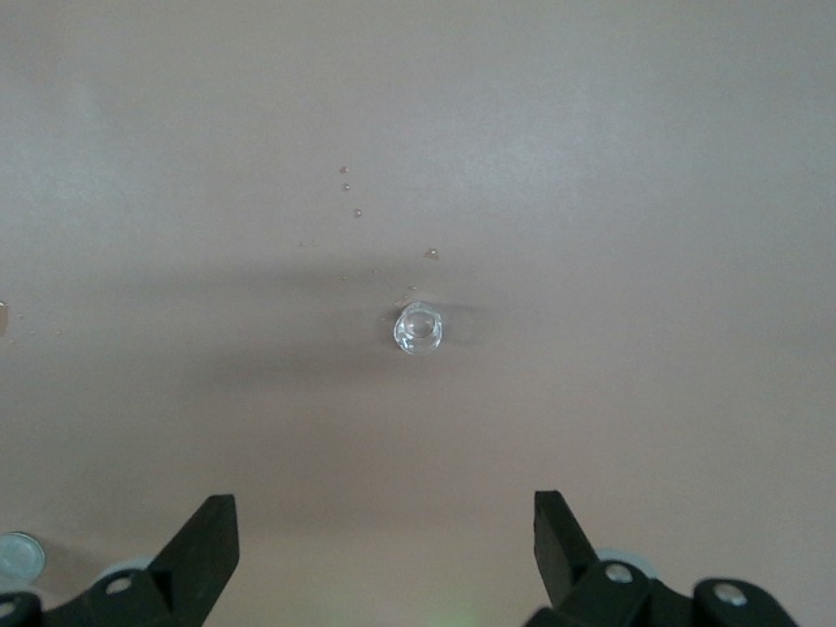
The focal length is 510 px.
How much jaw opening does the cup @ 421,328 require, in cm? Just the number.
5.7
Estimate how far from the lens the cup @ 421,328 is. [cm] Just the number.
59.6
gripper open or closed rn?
It's open, with a wide gap between the two fingers.
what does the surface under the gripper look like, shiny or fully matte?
It has a slight sheen, with soft patches of reflected light.
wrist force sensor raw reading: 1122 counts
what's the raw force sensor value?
It reads 1122 counts.
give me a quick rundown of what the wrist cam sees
A small clear round object that looks like a little glass or cup sits near the middle of a plain greyish-beige surface, with droplets scattered around it. Two black gripper fingers come in from the bottom edge, and another pale round object is at the lower left.
